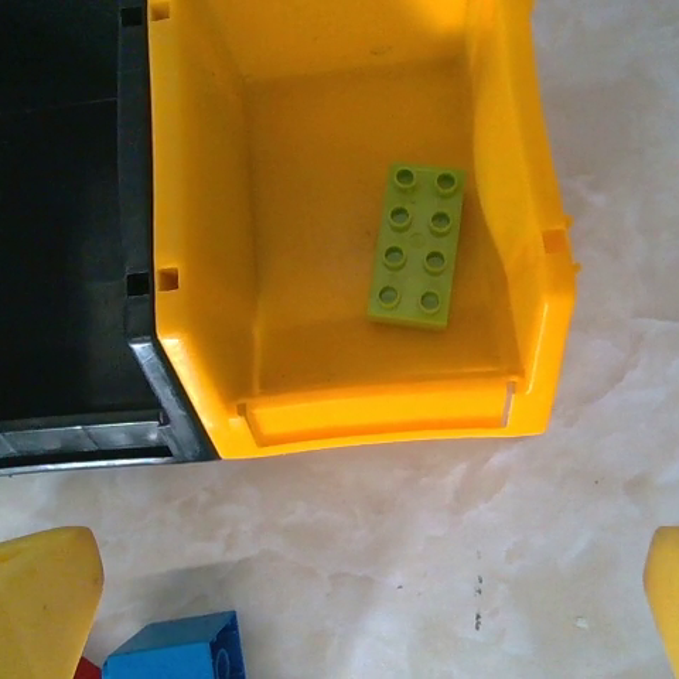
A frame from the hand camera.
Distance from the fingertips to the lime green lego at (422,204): 15.8 centimeters.
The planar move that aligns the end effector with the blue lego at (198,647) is 6.2 centimeters left and 11.1 centimeters down.
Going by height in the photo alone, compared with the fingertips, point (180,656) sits lower.
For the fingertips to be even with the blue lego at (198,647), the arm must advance 6.2 centimeters.
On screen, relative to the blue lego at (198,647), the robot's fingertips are higher.
